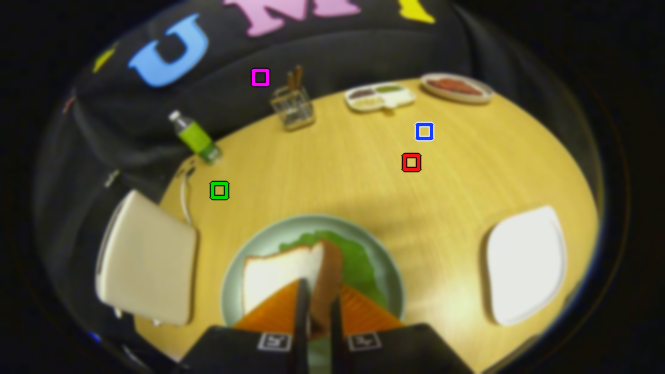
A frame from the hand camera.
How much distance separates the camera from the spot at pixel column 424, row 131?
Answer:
306 mm
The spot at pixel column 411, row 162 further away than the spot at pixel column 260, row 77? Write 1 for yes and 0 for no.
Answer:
0
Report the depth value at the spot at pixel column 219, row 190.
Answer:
382 mm
